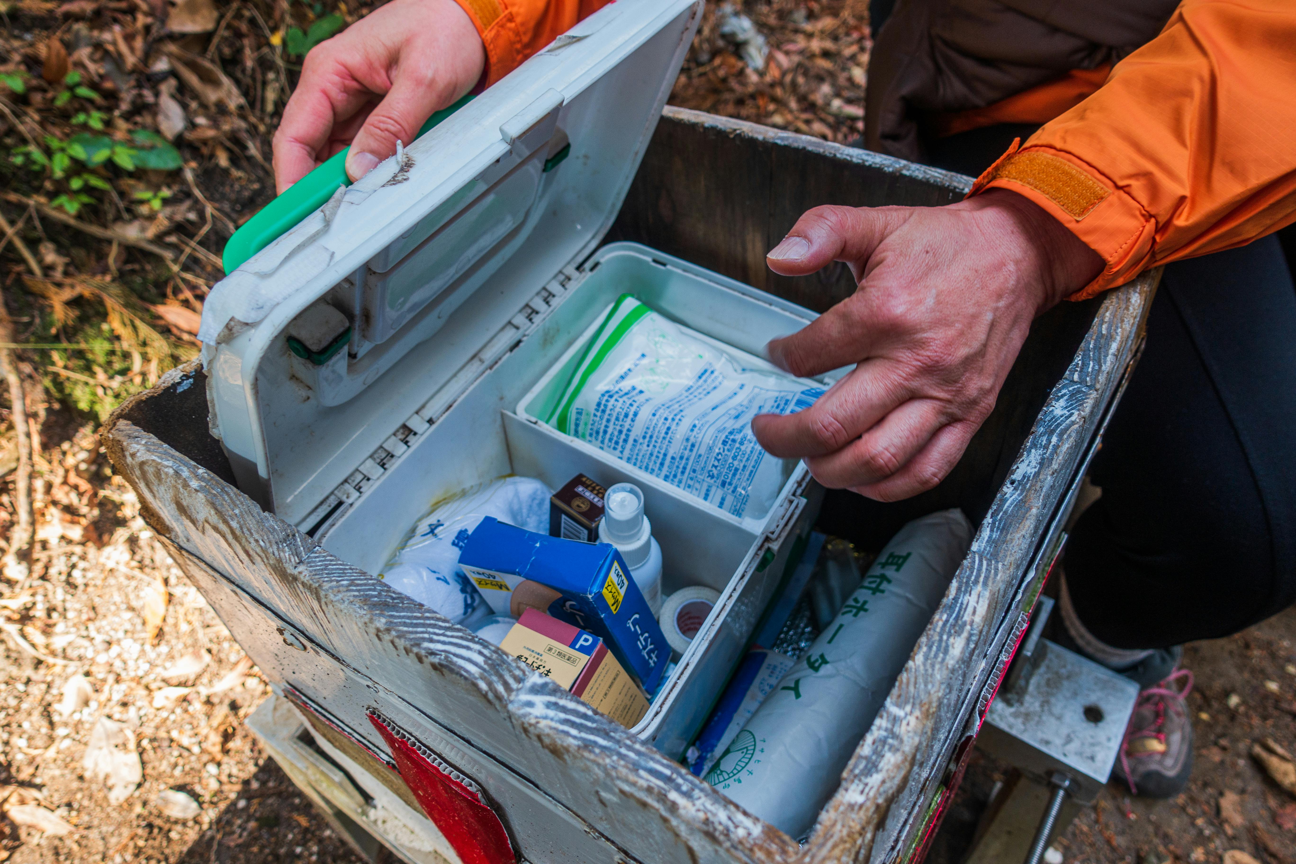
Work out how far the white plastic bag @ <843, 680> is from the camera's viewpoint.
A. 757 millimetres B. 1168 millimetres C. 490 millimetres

C. 490 millimetres

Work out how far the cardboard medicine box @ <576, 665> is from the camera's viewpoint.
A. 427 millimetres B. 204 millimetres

A. 427 millimetres

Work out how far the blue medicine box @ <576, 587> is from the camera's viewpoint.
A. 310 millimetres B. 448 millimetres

B. 448 millimetres

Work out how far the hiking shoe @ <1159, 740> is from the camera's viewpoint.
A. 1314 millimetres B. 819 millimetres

B. 819 millimetres

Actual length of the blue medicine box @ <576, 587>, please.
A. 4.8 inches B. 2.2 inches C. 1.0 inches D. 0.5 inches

A. 4.8 inches

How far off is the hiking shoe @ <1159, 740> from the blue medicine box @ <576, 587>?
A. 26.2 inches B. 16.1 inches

A. 26.2 inches

